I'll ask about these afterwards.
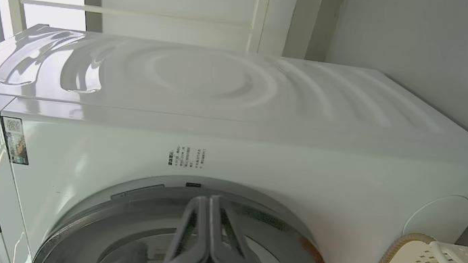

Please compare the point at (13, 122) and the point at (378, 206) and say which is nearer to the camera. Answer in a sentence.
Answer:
It's the point at (13, 122).
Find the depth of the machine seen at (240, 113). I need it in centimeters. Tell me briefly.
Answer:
Somewhere near 46.1 cm.
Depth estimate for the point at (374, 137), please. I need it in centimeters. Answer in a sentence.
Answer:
The depth is 46.9 cm.
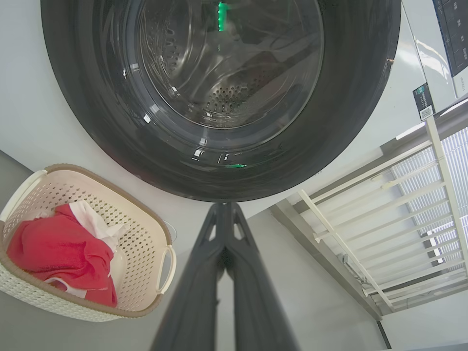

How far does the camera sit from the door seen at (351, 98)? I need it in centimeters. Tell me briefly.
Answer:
Maybe 36.0 cm.
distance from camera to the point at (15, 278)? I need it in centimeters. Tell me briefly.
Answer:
Depth: 27.8 cm.
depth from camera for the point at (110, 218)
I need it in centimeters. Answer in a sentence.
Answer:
The depth is 51.5 cm.
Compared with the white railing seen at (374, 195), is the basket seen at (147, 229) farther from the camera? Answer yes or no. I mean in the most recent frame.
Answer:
No
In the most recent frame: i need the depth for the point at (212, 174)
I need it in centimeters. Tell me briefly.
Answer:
Somewhere near 44.3 cm.
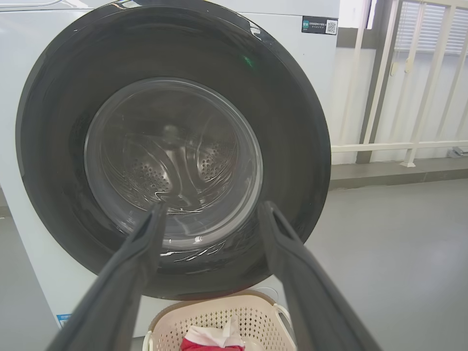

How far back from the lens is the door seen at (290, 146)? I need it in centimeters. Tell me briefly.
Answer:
Roughly 36.9 cm.
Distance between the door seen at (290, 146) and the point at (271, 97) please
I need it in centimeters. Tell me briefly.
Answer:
Straight line: 7.9 cm.
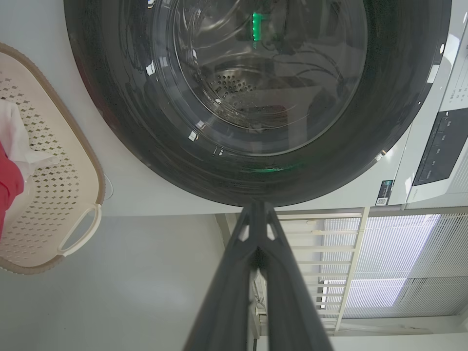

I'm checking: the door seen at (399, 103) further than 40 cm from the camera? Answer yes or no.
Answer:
No
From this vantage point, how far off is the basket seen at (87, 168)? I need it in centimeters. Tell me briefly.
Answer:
About 46.5 cm from the camera.
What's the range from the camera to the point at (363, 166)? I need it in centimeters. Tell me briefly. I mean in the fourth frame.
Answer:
Approximately 36.8 cm.
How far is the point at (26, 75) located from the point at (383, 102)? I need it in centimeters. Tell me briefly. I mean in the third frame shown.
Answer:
Straight line: 178.4 cm.
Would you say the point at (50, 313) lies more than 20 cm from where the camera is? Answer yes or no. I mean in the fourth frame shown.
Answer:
Yes
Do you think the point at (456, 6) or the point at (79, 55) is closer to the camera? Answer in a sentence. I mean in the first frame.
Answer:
The point at (79, 55) is closer.
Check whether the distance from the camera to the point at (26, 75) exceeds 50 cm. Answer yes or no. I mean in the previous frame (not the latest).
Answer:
No
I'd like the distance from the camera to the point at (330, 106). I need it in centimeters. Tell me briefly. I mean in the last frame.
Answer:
Approximately 37.5 cm.
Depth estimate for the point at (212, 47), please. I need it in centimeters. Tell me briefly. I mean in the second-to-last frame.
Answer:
Somewhere near 30.6 cm.
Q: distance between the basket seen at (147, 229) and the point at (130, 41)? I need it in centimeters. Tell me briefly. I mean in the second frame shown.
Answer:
About 37.9 cm apart.
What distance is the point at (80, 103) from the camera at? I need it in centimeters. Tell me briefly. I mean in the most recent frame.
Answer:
Estimated at 40.8 cm.
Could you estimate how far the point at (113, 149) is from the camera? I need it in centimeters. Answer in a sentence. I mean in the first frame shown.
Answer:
That's 40.6 cm.
